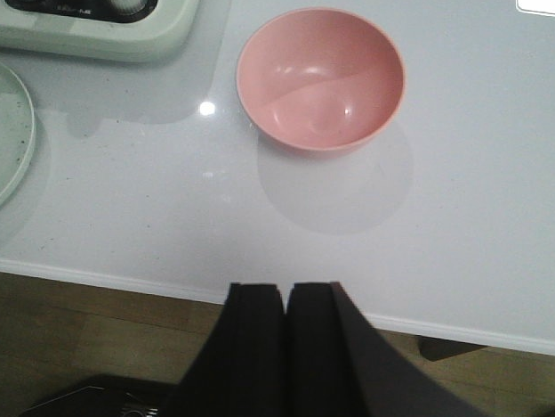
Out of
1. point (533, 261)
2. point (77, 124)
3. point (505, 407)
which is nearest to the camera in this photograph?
point (533, 261)

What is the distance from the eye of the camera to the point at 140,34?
0.360m

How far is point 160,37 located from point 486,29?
31.4 centimetres

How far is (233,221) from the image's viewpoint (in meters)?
0.366

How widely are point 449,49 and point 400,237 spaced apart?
0.202 metres

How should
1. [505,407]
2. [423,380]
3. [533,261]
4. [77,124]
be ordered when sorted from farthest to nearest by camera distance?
1. [505,407]
2. [77,124]
3. [533,261]
4. [423,380]

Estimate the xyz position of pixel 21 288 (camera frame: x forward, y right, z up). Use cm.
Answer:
(112.3, -64.7, -20.1)

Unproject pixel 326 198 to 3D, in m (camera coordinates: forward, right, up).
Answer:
(0.373, 0.042, 0.009)

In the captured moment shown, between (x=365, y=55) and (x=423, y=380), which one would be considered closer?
(x=423, y=380)

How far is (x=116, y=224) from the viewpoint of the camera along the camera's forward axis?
1.196 feet

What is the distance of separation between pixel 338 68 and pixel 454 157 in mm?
129

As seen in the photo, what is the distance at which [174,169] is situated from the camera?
38.3 centimetres

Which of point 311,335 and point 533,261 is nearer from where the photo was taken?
point 311,335

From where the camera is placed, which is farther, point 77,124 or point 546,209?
point 77,124

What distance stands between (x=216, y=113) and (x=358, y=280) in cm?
19.6

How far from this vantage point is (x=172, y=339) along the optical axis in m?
1.084

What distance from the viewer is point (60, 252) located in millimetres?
357

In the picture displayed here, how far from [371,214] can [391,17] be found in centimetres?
21.4

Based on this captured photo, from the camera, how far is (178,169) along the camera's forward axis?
383 mm

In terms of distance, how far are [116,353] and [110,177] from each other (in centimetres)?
82.5

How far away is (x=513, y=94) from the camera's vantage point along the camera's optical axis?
40.8cm

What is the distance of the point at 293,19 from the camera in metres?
0.371

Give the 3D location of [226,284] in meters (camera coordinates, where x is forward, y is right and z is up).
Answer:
(0.347, -0.040, -0.060)
